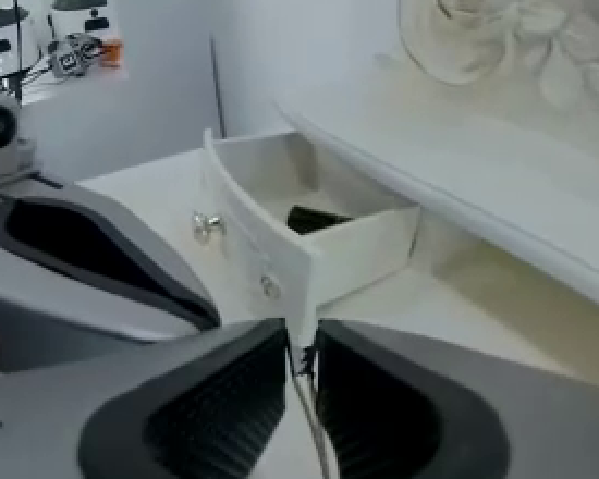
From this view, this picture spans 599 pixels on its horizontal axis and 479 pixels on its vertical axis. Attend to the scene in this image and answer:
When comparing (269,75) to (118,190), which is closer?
(118,190)

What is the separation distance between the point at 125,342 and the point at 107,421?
1.50 inches

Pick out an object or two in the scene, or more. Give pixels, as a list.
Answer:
- drawer [308,220]

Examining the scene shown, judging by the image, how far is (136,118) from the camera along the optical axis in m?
0.81

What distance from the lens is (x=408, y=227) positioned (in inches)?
8.39

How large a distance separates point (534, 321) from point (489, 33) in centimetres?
20.6

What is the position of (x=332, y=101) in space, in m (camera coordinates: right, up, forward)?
(0.028, 0.115, 0.258)

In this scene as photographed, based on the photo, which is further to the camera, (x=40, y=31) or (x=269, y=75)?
(x=40, y=31)

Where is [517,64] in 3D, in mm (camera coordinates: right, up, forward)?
(160, 119, 188)

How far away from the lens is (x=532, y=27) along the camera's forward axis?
0.538 ft

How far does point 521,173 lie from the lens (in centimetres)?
17.1

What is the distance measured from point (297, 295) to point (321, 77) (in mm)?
391

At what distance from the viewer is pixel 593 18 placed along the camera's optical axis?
0.13 m

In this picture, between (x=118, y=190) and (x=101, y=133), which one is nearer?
(x=118, y=190)

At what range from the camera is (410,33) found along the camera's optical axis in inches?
9.75

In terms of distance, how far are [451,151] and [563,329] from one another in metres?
0.15

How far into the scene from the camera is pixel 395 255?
225 mm

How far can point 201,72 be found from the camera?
2.661ft
